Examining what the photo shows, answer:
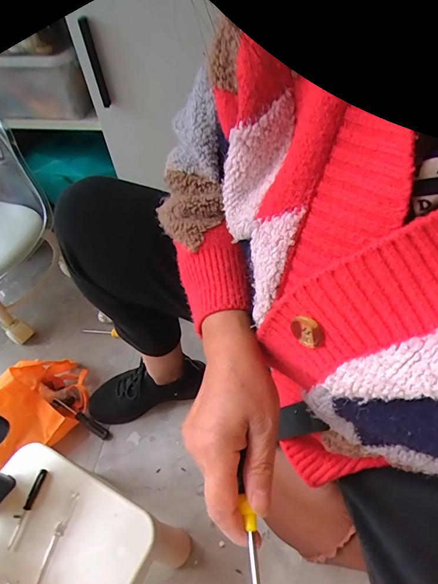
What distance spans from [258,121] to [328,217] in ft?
0.251

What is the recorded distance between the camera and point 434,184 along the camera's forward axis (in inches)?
7.10

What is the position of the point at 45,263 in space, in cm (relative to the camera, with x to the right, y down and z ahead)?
(-49.8, -8.2, 105.5)

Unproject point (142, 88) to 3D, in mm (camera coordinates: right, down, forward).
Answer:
(-155, -415, 747)

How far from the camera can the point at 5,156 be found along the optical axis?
29.82 inches

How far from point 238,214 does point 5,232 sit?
79.2cm

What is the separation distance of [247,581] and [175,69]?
962 millimetres

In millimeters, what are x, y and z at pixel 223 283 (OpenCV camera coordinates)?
(4, -7, 317)

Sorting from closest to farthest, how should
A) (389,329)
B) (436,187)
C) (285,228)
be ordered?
1. (436,187)
2. (389,329)
3. (285,228)

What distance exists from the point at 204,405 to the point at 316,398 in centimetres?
8.7

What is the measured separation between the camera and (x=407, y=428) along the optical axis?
225 millimetres

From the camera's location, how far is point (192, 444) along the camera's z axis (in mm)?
254

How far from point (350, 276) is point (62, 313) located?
873 mm

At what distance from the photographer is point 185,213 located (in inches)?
13.80

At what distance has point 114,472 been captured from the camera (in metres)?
0.705

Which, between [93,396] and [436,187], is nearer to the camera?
[436,187]

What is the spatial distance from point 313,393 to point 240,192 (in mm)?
164

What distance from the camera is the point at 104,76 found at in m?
0.691

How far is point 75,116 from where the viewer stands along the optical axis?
79.0cm

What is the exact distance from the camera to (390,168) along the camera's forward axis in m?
0.191

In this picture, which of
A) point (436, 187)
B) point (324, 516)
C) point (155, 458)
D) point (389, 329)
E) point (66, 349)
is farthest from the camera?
point (66, 349)

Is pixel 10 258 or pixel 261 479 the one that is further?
pixel 10 258
